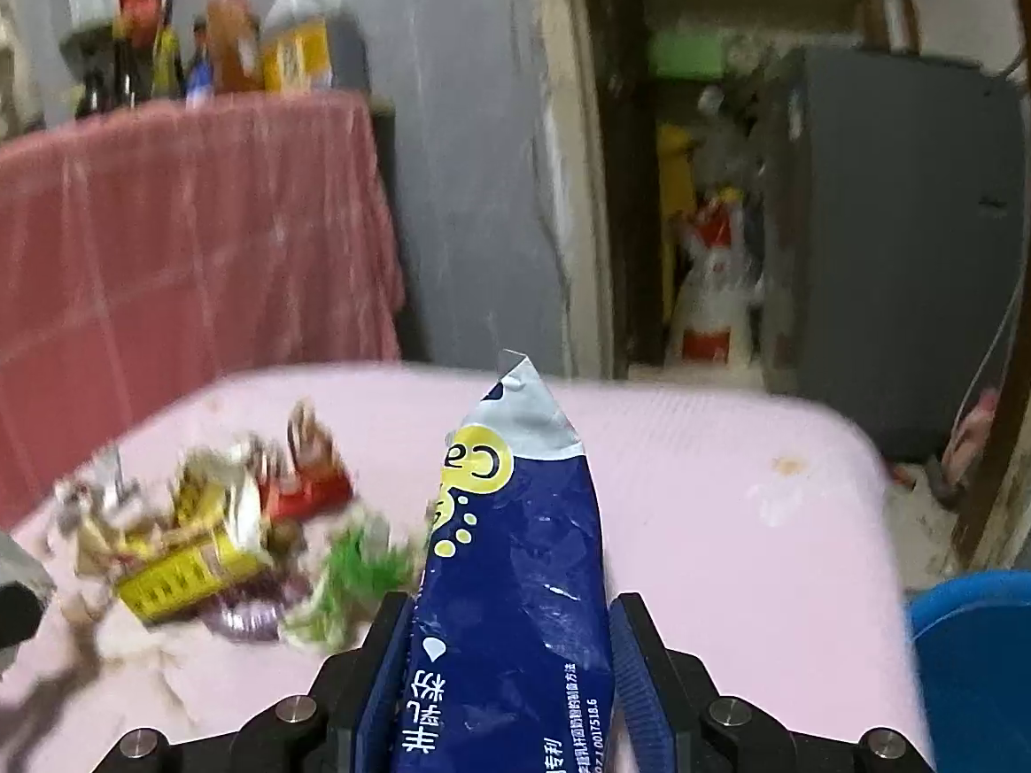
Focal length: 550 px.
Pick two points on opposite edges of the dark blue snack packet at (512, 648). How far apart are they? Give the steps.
Real span ≈ 4.1 cm
Opposite edges: (413, 631), (610, 666)
Span in the image = sqrt((610 - 413)^2 + (666 - 631)^2) = 200 px
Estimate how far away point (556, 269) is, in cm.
66.1
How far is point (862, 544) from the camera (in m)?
0.165
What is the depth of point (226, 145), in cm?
37.4
